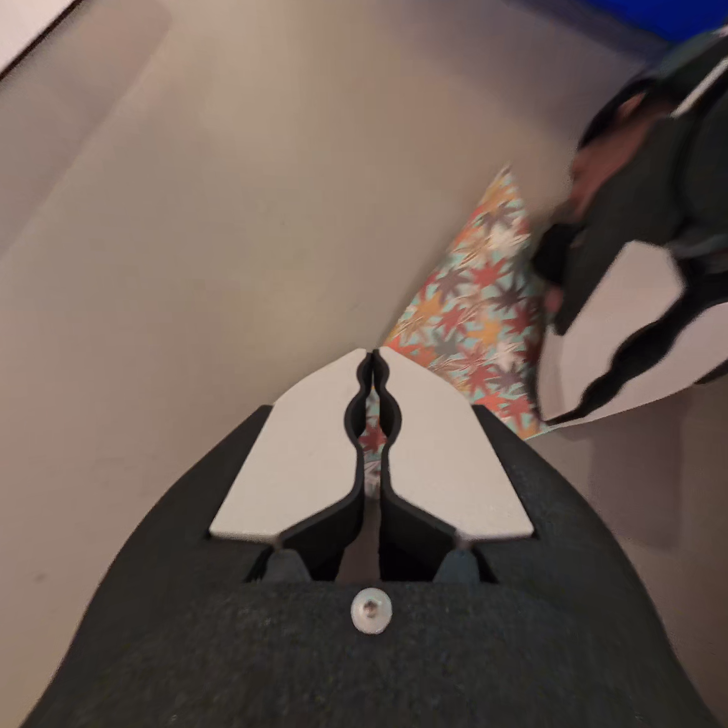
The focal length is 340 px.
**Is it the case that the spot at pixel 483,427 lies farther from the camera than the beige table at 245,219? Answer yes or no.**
No

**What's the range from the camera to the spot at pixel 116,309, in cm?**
Approx. 17.6 cm

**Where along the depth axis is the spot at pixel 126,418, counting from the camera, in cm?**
Approx. 16.3 cm

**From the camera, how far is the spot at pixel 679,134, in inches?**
Approx. 3.7 in

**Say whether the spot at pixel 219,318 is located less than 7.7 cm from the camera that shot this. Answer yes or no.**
No

